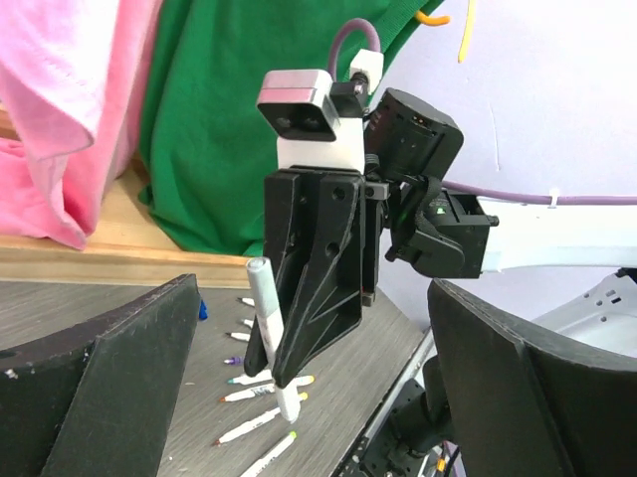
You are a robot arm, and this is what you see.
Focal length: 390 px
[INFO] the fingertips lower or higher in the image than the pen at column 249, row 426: higher
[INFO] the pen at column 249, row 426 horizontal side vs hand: left
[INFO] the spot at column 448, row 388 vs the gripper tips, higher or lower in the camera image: lower
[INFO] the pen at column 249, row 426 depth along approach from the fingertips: 1.1 inches
